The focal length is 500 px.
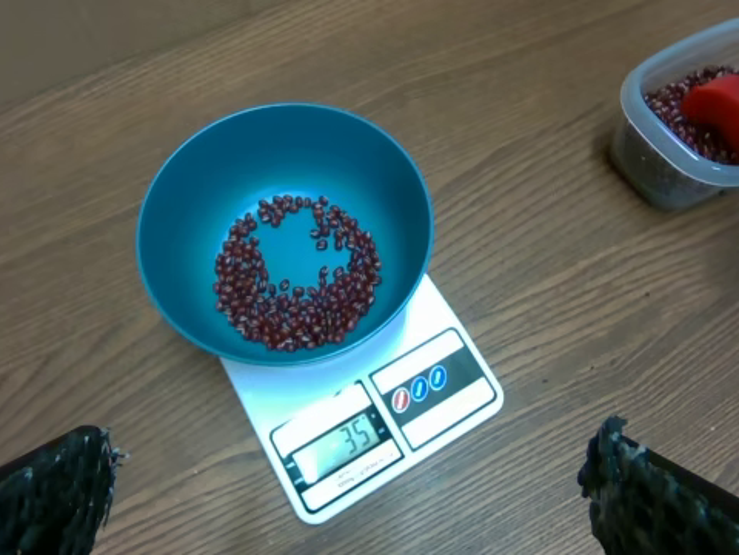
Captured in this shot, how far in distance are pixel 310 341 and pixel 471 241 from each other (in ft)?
0.522

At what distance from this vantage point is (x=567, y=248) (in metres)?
0.393

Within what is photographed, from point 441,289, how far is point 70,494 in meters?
0.313

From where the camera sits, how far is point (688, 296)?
37.8 centimetres

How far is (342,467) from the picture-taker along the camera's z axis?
308 mm

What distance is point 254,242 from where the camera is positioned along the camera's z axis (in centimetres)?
34.0

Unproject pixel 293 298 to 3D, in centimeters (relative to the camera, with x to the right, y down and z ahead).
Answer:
(-5.0, 1.4, 32.4)

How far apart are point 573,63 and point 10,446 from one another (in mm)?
555

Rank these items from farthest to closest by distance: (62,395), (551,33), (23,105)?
(551,33)
(23,105)
(62,395)

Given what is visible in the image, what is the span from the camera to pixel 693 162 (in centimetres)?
34.0

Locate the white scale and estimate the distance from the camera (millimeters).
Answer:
(434, 383), 329 millimeters

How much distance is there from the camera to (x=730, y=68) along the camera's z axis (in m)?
0.420

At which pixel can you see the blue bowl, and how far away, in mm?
[202, 202], 326 mm

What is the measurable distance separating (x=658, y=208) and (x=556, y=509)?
0.248 metres

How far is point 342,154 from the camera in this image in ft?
1.102

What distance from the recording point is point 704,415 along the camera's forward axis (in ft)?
1.125

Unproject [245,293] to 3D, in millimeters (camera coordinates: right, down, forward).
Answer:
(-81, 11, 325)

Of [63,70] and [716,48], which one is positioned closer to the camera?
[716,48]

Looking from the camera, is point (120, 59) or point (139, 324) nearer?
point (139, 324)

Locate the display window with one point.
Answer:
(341,449)
